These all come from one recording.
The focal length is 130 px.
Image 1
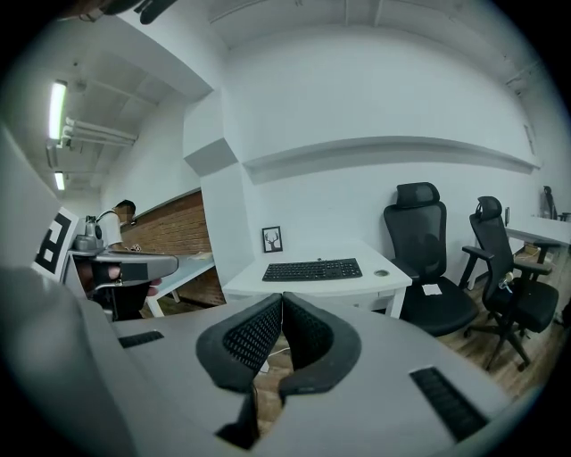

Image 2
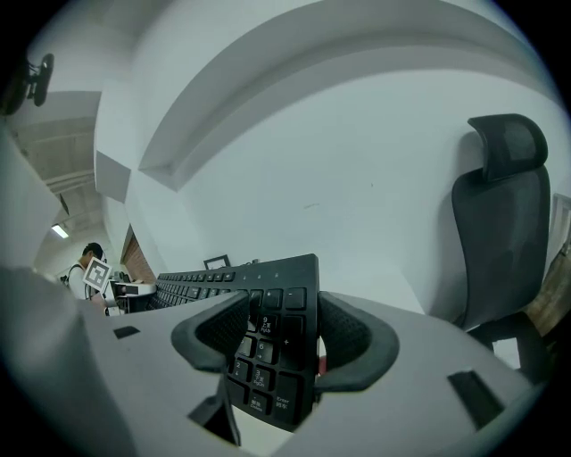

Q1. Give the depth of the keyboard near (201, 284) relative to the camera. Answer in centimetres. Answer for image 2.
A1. about 13.6 cm

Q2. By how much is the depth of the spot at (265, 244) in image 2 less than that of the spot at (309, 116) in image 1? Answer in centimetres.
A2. 35.4 cm

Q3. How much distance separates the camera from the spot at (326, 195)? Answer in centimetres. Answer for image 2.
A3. about 33.8 cm

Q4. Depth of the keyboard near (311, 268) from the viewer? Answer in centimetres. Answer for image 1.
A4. about 61.5 cm

